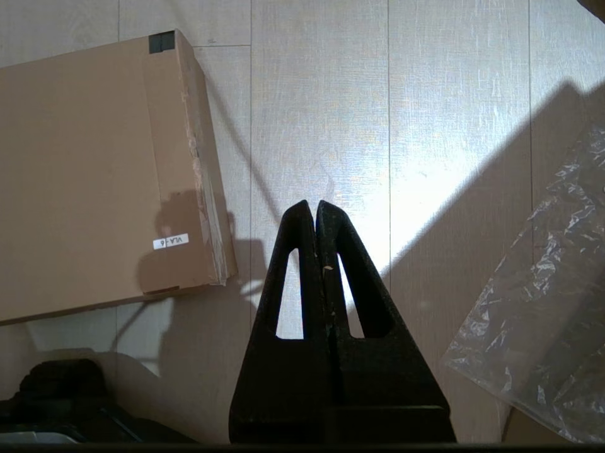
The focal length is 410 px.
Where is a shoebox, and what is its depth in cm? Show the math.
Location: (58, 182)
Edges: (40, 59), (85, 308)
Size in the image = sqrt((85 - 40)**2 + (308 - 59)**2) = 253 px
Physical size ~ 29.9 cm
Distance = focal length * physical size / size in the image = 410 * 29.9 / 253 = 48.5 cm
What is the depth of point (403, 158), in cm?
57.0
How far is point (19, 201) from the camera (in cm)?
46.3
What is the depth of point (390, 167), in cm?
57.1
